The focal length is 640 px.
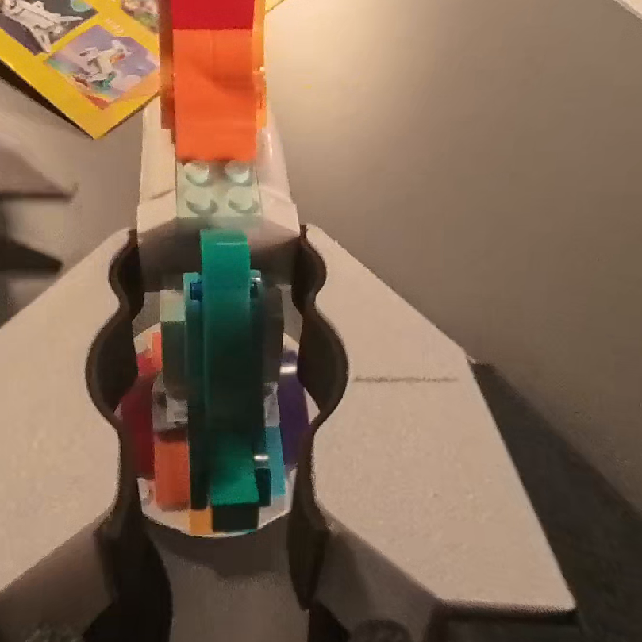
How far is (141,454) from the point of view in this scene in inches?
6.38

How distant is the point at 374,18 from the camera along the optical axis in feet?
0.882

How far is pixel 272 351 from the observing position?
0.121 metres

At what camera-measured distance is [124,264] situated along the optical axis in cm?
11.6

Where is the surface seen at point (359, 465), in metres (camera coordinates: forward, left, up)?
(0.081, -0.003, -0.017)

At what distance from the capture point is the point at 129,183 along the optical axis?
0.214m

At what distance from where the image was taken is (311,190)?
220 millimetres

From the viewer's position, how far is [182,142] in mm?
122

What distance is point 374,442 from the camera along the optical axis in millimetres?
84

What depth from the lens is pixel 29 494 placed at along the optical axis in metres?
0.071
